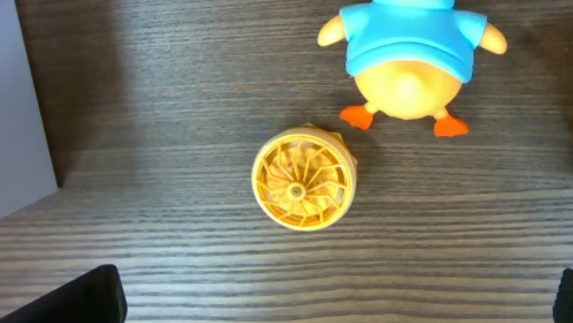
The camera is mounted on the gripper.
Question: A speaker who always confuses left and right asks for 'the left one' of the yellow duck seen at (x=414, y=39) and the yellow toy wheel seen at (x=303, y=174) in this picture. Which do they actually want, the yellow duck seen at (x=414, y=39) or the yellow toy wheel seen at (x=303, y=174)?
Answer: the yellow duck

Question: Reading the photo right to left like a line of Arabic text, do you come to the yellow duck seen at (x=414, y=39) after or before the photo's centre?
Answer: before

